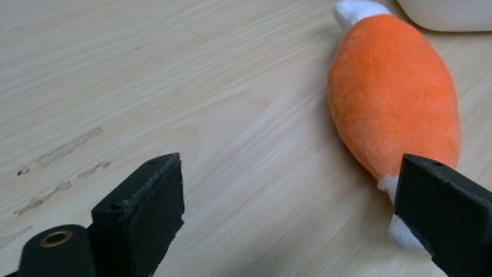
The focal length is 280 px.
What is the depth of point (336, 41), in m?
0.24
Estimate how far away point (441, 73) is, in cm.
15.6
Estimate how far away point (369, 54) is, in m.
0.16
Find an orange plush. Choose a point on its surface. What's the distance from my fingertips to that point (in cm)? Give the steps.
Where the fingertips would meet: pixel (290, 167), depth ≈ 11.2 cm
Orange plush: pixel (395, 94), depth ≈ 14.8 cm
Forward = object depth - fingertip depth = 14.8 - 11.2 = 3.6 cm
Right of the fingertips ≈ 6.0 cm
Down from the fingertips ≈ -3.7 cm
Total distance = √(forward² + right² + down²) = √(3.6² + 6.0² + (-3.7)²) = 7.9 cm
